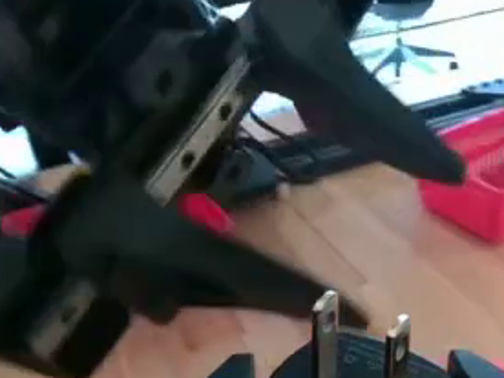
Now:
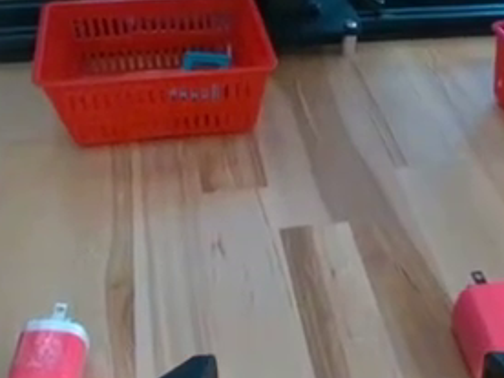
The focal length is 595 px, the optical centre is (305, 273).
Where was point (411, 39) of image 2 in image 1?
[335, 173]
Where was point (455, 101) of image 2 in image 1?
[390, 216]
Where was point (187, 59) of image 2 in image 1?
hidden
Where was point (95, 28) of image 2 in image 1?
hidden
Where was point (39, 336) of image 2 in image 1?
out of view
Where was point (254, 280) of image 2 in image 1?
out of view
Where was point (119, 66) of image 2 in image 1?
hidden
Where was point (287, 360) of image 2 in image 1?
out of view
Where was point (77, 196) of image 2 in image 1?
out of view
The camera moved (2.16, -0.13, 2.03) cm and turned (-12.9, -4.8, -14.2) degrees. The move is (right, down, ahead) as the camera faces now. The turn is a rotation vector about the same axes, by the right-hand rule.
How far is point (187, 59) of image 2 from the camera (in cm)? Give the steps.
Match in image 1: hidden, so can't triangulate
Depth: about 46.4 cm
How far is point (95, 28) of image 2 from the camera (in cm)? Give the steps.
Match in image 1: hidden, so can't triangulate
Depth: about 44.7 cm
